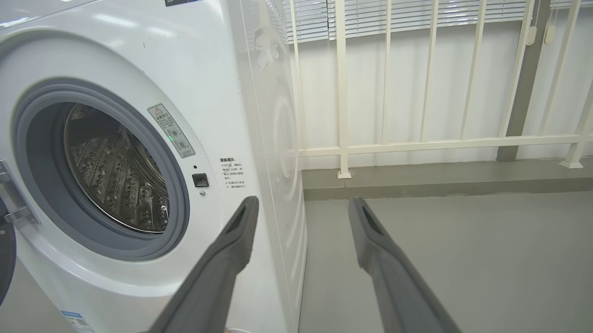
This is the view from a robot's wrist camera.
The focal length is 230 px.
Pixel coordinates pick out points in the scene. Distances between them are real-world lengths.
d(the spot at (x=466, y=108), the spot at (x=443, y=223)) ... 23.3 in.
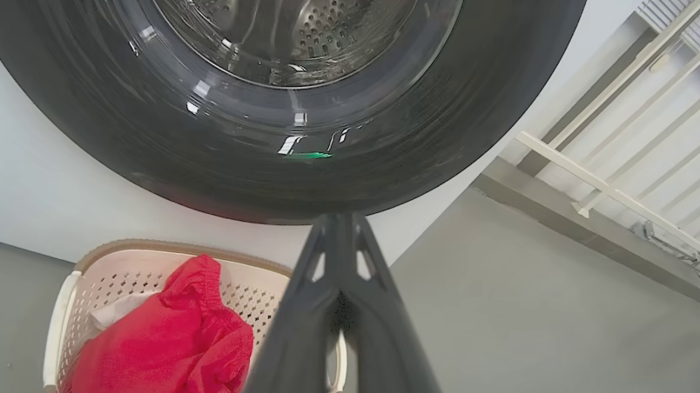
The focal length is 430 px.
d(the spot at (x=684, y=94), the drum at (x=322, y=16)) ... 64.7 in.
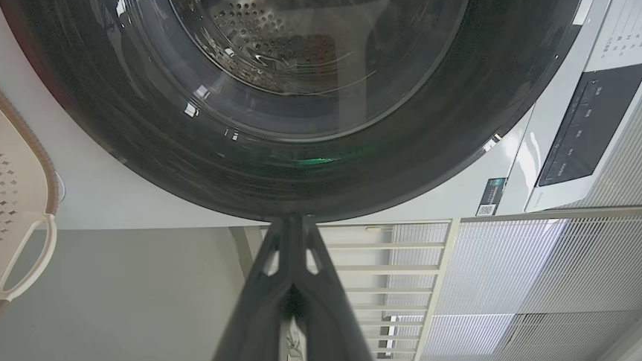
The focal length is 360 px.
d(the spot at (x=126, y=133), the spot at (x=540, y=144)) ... 17.3 in.
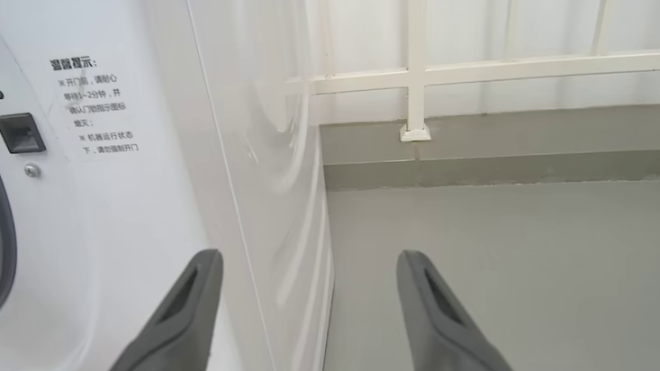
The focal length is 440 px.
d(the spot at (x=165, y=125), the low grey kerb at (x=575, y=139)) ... 44.6 in.
